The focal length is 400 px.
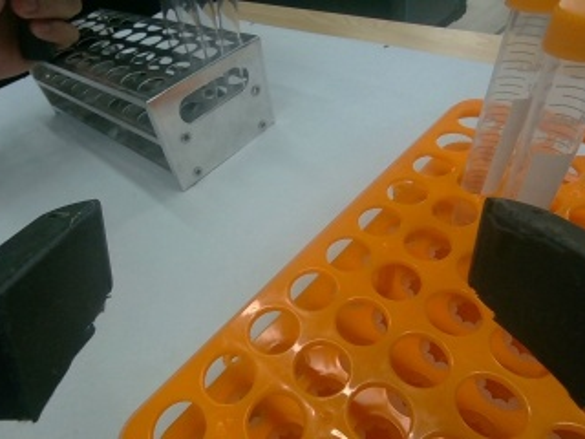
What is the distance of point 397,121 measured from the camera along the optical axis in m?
0.311

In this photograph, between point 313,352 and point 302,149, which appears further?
point 302,149

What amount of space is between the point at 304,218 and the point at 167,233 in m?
0.092

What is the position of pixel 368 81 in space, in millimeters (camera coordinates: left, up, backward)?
(-67, 123, -360)

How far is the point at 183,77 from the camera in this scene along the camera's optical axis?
252 mm

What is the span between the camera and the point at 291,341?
14.5cm

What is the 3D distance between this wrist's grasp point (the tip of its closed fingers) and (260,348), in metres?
0.054

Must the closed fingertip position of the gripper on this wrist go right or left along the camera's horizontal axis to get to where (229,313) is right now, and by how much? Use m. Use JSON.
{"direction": "left", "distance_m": 0.034}

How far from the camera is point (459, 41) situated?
431 mm

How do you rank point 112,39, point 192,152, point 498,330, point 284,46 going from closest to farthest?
point 498,330
point 192,152
point 112,39
point 284,46

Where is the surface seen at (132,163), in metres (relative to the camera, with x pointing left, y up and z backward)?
(0.134, 0.047, -0.323)

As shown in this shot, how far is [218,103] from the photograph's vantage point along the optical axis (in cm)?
28.0

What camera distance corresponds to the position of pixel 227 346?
0.468 ft

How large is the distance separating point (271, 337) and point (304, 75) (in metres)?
0.300

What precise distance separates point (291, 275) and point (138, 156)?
0.227 meters

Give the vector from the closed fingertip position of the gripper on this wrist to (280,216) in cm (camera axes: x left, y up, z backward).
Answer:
(0.8, 0.8, -14.3)

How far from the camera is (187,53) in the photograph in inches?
10.99

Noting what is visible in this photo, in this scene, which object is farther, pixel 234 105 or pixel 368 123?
pixel 368 123

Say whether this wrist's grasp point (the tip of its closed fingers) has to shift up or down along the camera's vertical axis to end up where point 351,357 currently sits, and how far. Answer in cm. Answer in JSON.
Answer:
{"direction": "down", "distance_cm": 4.0}

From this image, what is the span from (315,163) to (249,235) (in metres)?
0.077

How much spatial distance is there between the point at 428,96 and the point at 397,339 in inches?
9.77

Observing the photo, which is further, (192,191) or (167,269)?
(192,191)

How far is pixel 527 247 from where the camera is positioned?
0.079m

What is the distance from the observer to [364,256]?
0.547ft

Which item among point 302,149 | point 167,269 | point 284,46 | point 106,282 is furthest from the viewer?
point 284,46

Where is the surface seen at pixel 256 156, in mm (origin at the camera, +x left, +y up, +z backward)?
(28, 49, -306)

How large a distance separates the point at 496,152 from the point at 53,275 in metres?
0.163
